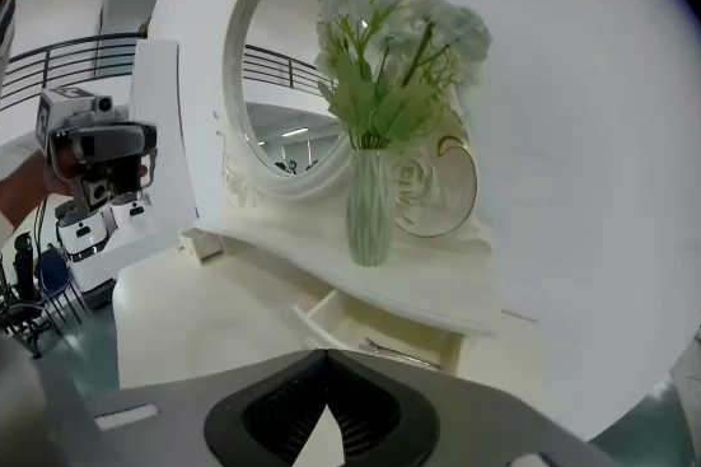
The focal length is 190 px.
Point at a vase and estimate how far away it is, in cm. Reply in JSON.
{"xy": [369, 209], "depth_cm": 19.1}
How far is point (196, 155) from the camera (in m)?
0.756
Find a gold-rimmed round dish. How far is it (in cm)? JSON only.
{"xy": [443, 190], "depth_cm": 21.2}
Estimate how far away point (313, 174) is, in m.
0.326
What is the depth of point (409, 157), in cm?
21.5
